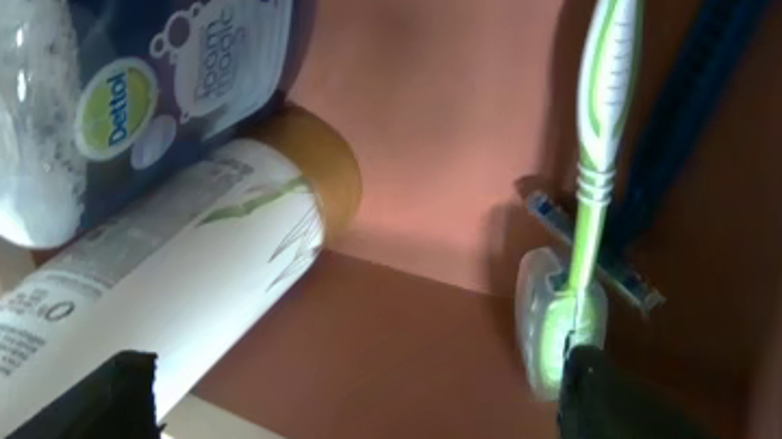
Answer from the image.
If we want the gripper farther from the bottle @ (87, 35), do we nudge it right or left?
a: left
b: right
b: right
Does the Pantene tube appear to the right of the jaws?
a: Yes
b: No
b: No
To get to the bottle, what vertical direction in the photo does the Pantene tube need to move in?
a: down
b: up
b: up
